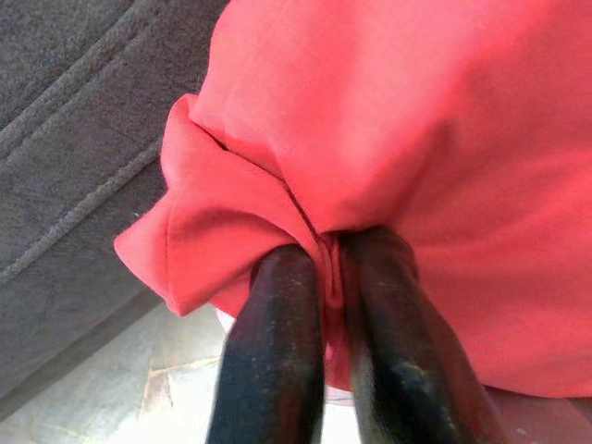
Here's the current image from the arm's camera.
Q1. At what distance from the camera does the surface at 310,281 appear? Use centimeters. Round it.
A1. 7 centimetres

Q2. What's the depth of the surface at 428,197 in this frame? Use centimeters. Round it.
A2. 8 centimetres

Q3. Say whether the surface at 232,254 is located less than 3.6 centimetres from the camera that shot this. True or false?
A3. false

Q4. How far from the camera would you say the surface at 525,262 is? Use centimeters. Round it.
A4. 9 centimetres

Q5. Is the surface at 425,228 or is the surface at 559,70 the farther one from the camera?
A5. the surface at 425,228

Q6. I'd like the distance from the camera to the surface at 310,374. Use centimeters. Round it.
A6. 5 centimetres

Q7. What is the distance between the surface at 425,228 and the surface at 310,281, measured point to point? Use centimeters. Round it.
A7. 4 centimetres

